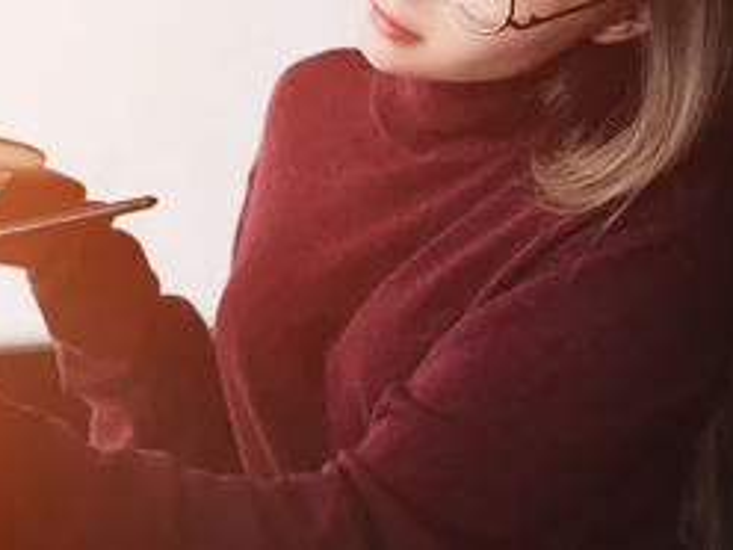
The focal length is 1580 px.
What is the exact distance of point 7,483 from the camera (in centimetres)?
110

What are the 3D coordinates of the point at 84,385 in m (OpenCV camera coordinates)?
(-0.21, 0.08, 1.17)

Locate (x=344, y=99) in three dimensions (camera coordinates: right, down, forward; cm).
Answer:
(-2, -13, 120)

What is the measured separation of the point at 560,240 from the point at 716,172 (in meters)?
0.14

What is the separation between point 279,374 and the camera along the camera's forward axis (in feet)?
3.90

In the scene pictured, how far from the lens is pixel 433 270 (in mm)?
1165

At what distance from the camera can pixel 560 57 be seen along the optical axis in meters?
1.18

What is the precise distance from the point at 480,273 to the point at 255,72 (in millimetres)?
226

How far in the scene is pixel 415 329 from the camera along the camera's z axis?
3.82ft

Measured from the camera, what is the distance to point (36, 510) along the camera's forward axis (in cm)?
111

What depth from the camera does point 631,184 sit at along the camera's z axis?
1.17 m

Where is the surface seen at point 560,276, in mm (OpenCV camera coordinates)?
(137, 1, 1154)

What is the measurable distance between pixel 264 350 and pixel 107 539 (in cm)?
18

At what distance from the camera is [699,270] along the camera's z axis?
47.2 inches

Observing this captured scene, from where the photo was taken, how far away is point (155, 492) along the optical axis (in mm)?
1132

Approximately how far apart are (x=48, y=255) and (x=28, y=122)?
10 cm

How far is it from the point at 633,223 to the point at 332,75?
247 millimetres

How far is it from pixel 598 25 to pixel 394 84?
0.15m
